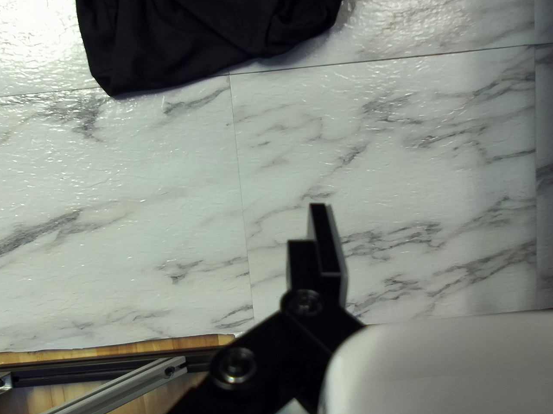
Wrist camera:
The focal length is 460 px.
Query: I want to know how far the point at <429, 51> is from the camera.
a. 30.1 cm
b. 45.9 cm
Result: b.
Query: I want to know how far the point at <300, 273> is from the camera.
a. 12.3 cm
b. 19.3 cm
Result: a.
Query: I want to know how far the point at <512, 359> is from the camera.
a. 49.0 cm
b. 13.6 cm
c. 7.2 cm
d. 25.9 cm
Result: c.
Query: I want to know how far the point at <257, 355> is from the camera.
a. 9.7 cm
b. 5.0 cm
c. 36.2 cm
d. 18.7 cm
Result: a.
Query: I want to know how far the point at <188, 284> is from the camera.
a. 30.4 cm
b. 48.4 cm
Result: b.
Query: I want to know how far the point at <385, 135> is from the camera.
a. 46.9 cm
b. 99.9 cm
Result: a.
